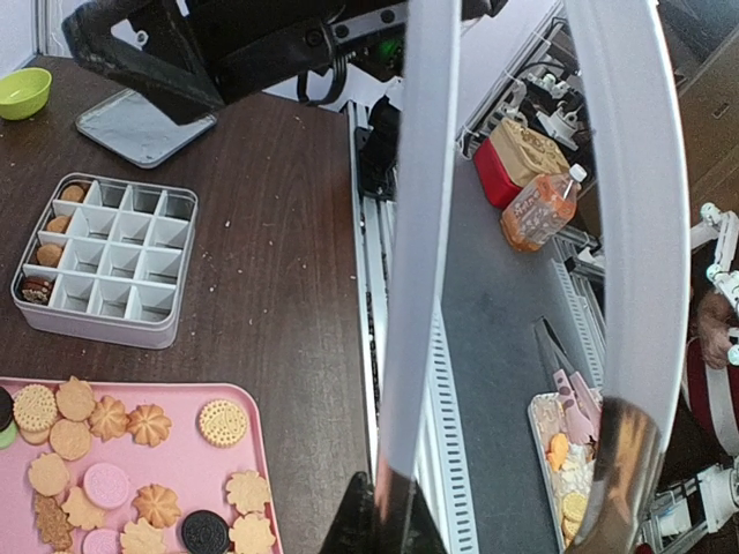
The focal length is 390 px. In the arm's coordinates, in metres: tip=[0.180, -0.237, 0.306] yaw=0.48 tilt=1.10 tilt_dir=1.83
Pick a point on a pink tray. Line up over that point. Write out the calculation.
Pink tray: at (188, 466)
Spot straight below the gripper: (258, 513)
Gap right in the image ≈ -0.070 m
Gap up in the image ≈ 0.034 m
Image right, in the arm's axes = (cos(yaw), sin(yaw)) = (cos(0.48), sin(0.48)) = (0.887, 0.462)
Image up, in the arm's axes = (-sin(yaw), cos(yaw)) = (-0.462, 0.887)
Move = gap right × image right + gap up × image up = -0.070 × (0.887, 0.462) + 0.034 × (-0.462, 0.887) = (-0.078, -0.002) m
Goal = tip + move = (0.180, -0.237) + (-0.078, -0.002) = (0.102, -0.239) m
Distance to move = √((-0.078)² + (-0.002)²) = 0.078 m
Lined up to begin with (within 0.02 m)? 0.078 ≥ 0.02, so no
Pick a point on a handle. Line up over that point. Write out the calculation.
Handle: at (619, 39)
Spot straight below the gripper: (258, 513)
Gap right in the image ≈ -0.007 m (measured parallel to the ground, though from here the point appears right of the landing spot)
Gap up in the image ≈ 0.041 m
Image right, in the arm's axes = (cos(yaw), sin(yaw)) = (cos(0.48), sin(0.48)) = (0.887, 0.462)
Image up, in the arm's axes = (-sin(yaw), cos(yaw)) = (-0.462, 0.887)
Move = gap right × image right + gap up × image up = -0.007 × (0.887, 0.462) + 0.041 × (-0.462, 0.887) = (-0.025, 0.033) m
Goal = tip + move = (0.180, -0.237) + (-0.025, 0.033) = (0.155, -0.204) m
Distance to move = √((-0.025)² + 0.033²) = 0.041 m
Lined up to begin with (within 0.02 m)? 0.041 ≥ 0.02, so no
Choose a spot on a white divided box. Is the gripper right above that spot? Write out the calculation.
White divided box: at (152, 225)
Spot straight below the gripper: (258, 513)
Gap right in the image ≈ -0.169 m
Gap up in the image ≈ 0.262 m
Image right, in the arm's axes = (cos(yaw), sin(yaw)) = (cos(0.48), sin(0.48)) = (0.887, 0.462)
Image up, in the arm's axes = (-sin(yaw), cos(yaw)) = (-0.462, 0.887)
Move = gap right × image right + gap up × image up = -0.169 × (0.887, 0.462) + 0.262 × (-0.462, 0.887) = (-0.271, 0.154) m
Goal = tip + move = (0.180, -0.237) + (-0.271, 0.154) = (-0.091, -0.083) m
Distance to move = √((-0.271)² + 0.154²) = 0.312 m
Lined up (within 0.02 m)? 0.312 ≥ 0.02, so no
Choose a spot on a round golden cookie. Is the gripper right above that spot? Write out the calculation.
Round golden cookie: at (222, 421)
Spot straight below the gripper: (258, 513)
Gap right in the image ≈ -0.045 m
Gap up in the image ≈ 0.083 m
Image right, in the arm's axes = (cos(yaw), sin(yaw)) = (cos(0.48), sin(0.48)) = (0.887, 0.462)
Image up, in the arm's axes = (-sin(yaw), cos(yaw)) = (-0.462, 0.887)
Move = gap right × image right + gap up × image up = -0.045 × (0.887, 0.462) + 0.083 × (-0.462, 0.887) = (-0.078, 0.053) m
Goal = tip + move = (0.180, -0.237) + (-0.078, 0.053) = (0.102, -0.184) m
Distance to move = √((-0.078)² + 0.053²) = 0.094 m
Lined up (within 0.02 m)? 0.094 ≥ 0.02, so no
